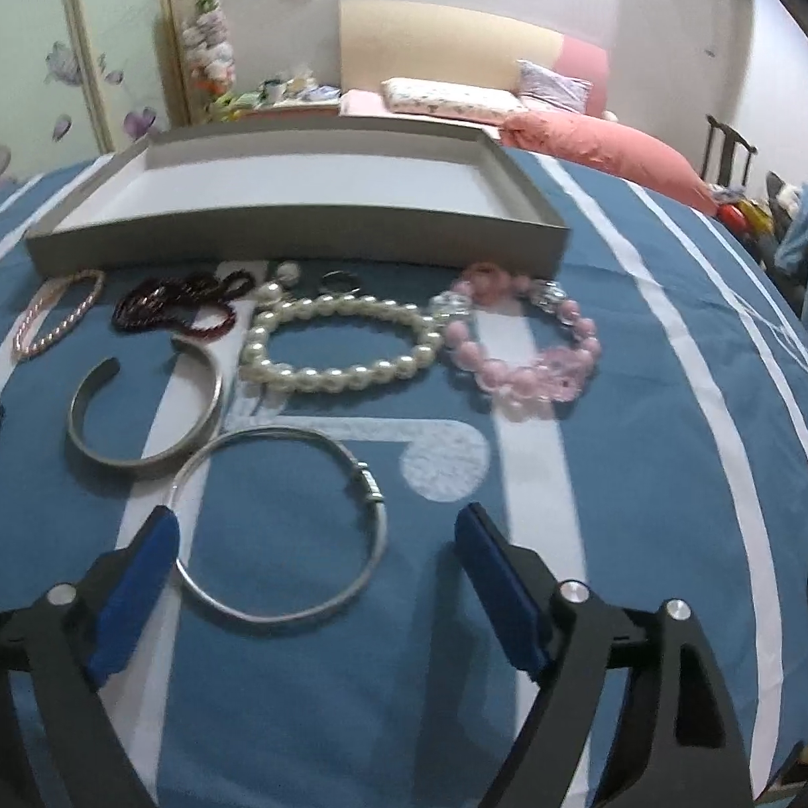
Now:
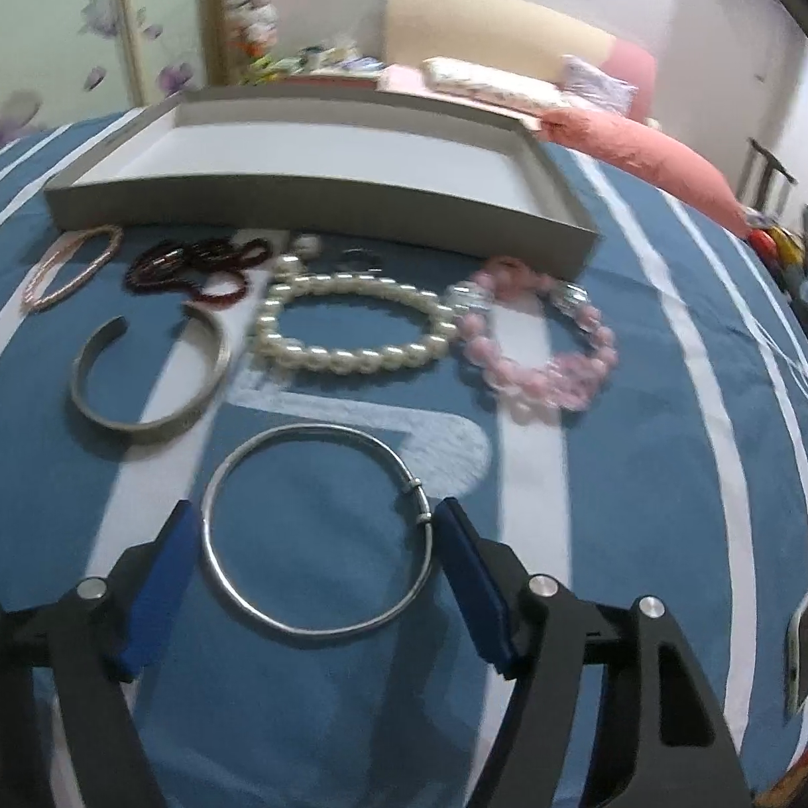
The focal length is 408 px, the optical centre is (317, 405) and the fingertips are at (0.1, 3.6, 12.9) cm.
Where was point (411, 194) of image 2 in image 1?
[382, 212]
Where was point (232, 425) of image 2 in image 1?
[232, 452]
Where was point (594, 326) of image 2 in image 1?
[575, 318]
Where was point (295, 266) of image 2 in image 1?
[278, 293]
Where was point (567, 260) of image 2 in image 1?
[541, 259]
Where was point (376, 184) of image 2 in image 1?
[347, 206]
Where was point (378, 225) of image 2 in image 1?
[354, 246]
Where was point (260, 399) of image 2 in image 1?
[257, 424]
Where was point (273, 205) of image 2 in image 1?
[250, 236]
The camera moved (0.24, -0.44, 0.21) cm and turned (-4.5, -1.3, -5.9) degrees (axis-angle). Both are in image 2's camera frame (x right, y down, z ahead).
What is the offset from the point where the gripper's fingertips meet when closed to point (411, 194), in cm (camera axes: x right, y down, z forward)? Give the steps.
Same point in image 1: (382, 212)
Lens distortion: too large to triangulate
Depth by eye ≈ 17.2 cm
Right of the camera ≈ 4.4 cm
Down from the camera ≈ -10.1 cm
From the fingertips = (right, down, depth) - fingertips = (4.4, -10.1, 17.2) - (0.1, 3.6, 12.9) = (4.3, -13.7, 4.3) cm
Between the fingers? no
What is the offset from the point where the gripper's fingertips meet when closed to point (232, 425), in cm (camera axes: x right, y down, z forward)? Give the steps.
Same point in image 1: (232, 452)
Lens distortion: too large to triangulate
Depth by eye ≈ 14.3 cm
Right of the camera = (x - centre x) × depth / focal length = (232 - 317) × 14.3 / 408 = -3.0 cm
Down from the camera = (y - centre y) × depth / focal length = (425 - 405) × 14.3 / 408 = 0.7 cm
From the fingertips = (right, down, depth) - fingertips = (-3.0, 0.7, 14.3) - (0.1, 3.6, 12.9) = (-3.1, -2.9, 1.4) cm
Between the fingers? no
